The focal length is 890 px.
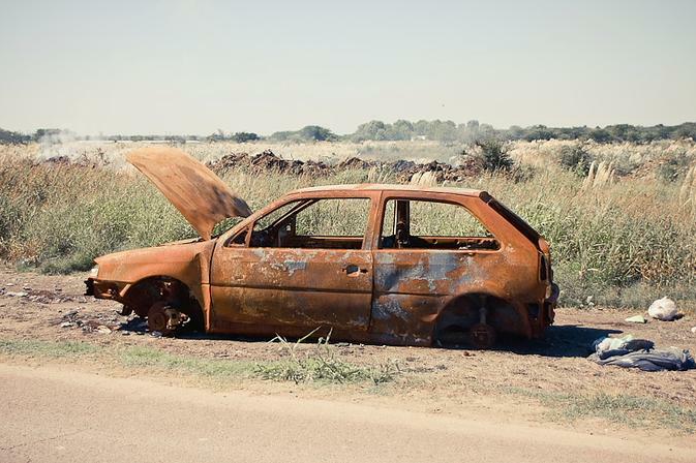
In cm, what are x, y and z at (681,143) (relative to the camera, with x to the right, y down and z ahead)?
(2022, -537, 5419)

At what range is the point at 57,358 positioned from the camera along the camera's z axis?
26.4 ft

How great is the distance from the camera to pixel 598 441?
5.86 metres

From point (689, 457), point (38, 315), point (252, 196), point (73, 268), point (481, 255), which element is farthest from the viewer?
point (252, 196)

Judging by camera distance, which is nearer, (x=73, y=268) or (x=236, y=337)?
(x=236, y=337)

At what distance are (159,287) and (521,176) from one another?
47.6ft

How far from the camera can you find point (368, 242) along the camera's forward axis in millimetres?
8516

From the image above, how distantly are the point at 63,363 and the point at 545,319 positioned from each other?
439cm

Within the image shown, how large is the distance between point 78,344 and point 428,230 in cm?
704

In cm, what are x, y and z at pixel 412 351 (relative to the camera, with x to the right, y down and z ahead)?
(61, 114, 842)

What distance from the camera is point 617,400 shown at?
22.2 feet

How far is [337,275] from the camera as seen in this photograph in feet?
27.6

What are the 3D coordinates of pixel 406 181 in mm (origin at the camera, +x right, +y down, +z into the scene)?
(1449, -1233, 21937)

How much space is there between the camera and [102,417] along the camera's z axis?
6.31 meters

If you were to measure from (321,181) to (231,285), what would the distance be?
38.6ft

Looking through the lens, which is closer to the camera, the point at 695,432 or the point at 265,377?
the point at 695,432

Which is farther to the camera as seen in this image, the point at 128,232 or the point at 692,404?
the point at 128,232

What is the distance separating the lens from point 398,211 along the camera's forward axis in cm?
945

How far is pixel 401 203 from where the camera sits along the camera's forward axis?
30.9ft

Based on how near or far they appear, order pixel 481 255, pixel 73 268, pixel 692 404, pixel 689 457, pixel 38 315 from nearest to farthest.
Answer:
pixel 689 457 < pixel 692 404 < pixel 481 255 < pixel 38 315 < pixel 73 268

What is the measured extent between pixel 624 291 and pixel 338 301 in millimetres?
5088

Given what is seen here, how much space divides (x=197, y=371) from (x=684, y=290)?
23.1 ft

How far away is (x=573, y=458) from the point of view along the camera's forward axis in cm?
554
